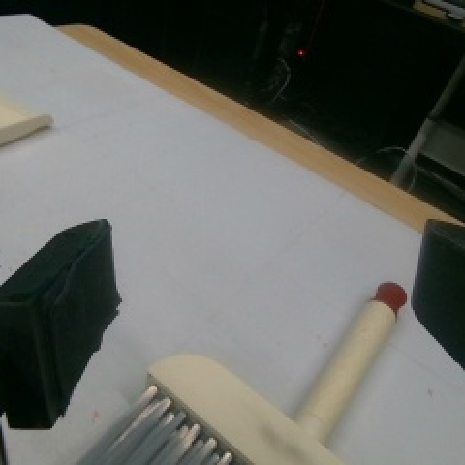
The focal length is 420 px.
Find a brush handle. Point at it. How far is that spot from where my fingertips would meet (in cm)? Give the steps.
Where the fingertips would meet: at (264, 264), depth ~ 11.2 cm
Brush handle: at (318, 413), depth ~ 21.9 cm
Ahead = object depth - fingertip depth = 21.9 - 11.2 = 10.7 cm
Right of the fingertips ~ 3.7 cm
Down from the fingertips ~ 8.6 cm
Total distance = sqrt(ahead**2 + right**2 + down**2) = sqrt(10.7**2 + 3.7**2 + 8.6**2) = 14.2 cm
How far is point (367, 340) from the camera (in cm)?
25.9
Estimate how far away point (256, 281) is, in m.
0.304
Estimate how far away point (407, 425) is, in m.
0.245
